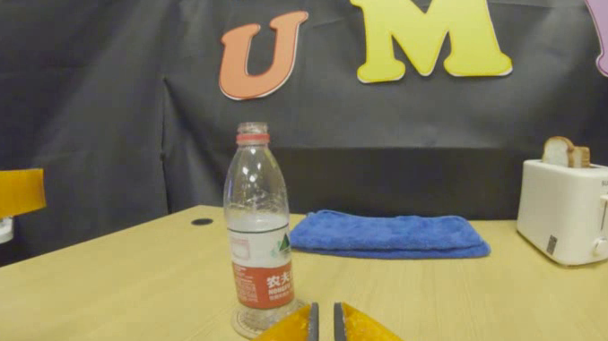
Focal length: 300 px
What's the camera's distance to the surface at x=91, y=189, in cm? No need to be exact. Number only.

76

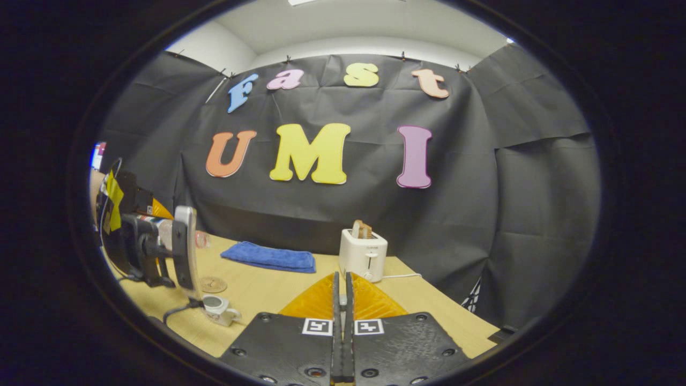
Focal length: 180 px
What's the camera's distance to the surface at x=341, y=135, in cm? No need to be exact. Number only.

72

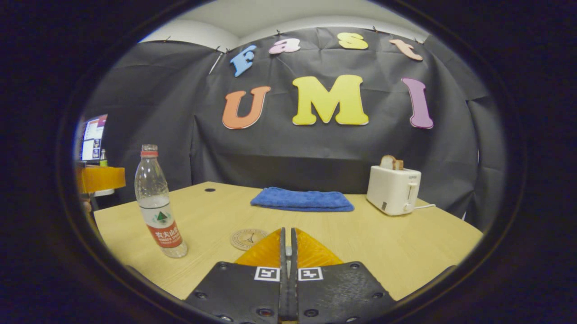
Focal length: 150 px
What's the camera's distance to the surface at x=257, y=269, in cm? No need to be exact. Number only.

6

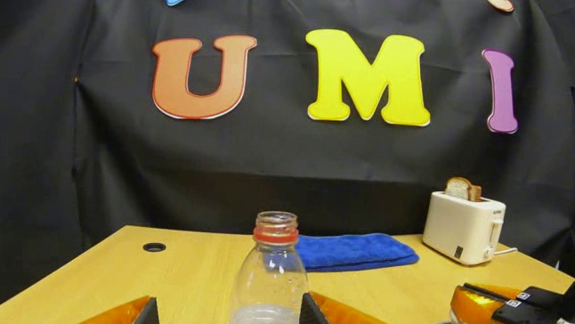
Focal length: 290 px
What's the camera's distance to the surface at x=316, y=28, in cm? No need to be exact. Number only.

69

